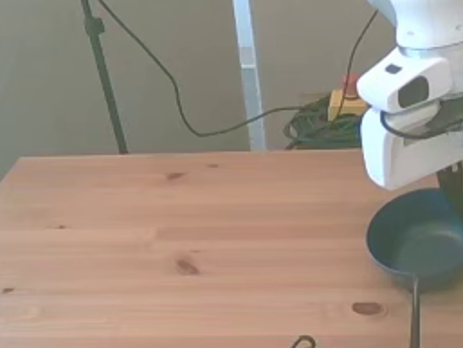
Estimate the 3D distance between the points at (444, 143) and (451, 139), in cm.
0.8
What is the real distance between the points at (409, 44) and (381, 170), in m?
0.117
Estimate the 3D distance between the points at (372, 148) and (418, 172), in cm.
5.4
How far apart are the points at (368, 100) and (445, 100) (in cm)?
7.3
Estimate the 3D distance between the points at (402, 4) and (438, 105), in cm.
10.0
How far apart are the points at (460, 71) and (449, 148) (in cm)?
8.4
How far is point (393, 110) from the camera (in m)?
0.625
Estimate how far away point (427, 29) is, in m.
0.614
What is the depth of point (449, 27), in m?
0.610
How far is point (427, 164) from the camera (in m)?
0.676
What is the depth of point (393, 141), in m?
0.649
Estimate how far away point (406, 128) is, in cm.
65.5
